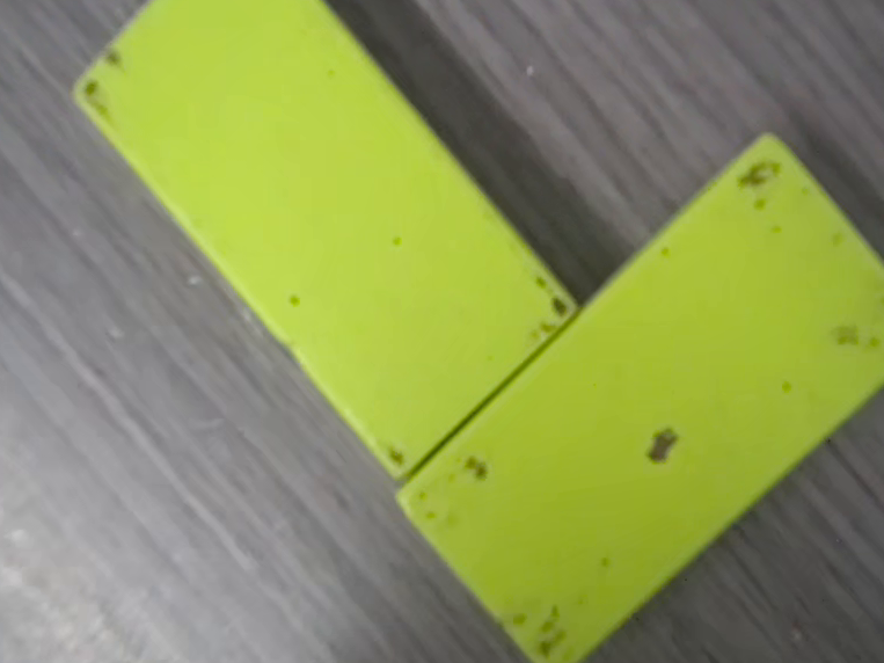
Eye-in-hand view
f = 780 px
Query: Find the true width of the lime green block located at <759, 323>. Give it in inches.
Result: I'd put it at 1.1 in.
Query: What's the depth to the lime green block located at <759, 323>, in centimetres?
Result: It's 9.1 cm away.
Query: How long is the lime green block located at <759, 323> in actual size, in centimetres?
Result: Roughly 5.9 cm.
